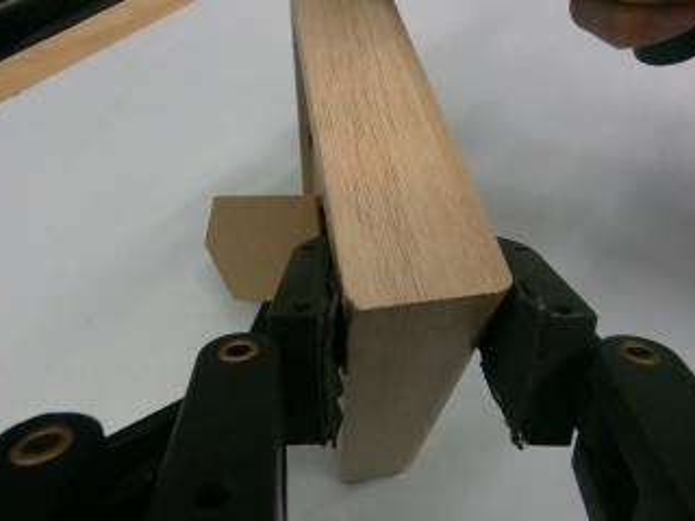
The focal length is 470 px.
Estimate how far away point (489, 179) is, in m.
0.246
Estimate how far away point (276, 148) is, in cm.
26.8
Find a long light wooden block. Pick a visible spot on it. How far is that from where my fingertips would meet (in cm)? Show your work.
Where the fingertips would meet: at (409, 287), depth ≈ 11.2 cm
Long light wooden block: at (420, 263), depth ≈ 6.7 cm
Forward = object depth - fingertip depth = 6.7 - 11.2 = -4.5 cm
Right of the fingertips ≈ -0.3 cm
Down from the fingertips ≈ -0.6 cm
Straight-line distance = √(forward² + right² + down²) = √((-4.5)² + (-0.3)² + (-0.6)²) = 4.5 cm
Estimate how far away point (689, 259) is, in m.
0.212
